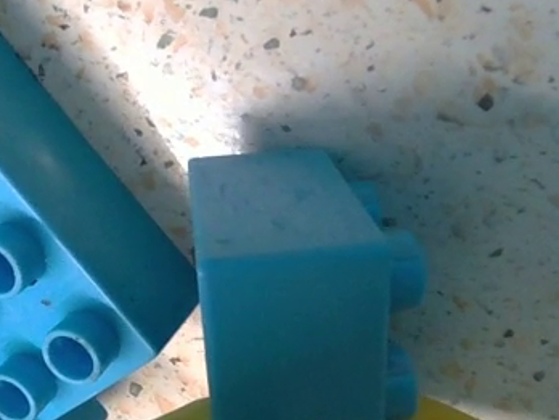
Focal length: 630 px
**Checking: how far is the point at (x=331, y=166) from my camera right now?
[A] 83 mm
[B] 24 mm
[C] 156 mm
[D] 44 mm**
A

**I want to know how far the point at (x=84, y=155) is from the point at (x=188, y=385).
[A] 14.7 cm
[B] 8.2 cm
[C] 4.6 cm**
C

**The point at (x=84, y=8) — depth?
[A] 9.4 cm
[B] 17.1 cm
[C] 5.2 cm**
A

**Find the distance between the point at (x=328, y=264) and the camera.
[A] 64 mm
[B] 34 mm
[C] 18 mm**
A

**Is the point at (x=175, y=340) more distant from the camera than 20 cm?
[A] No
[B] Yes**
A

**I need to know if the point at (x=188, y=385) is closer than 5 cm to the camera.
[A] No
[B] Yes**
A

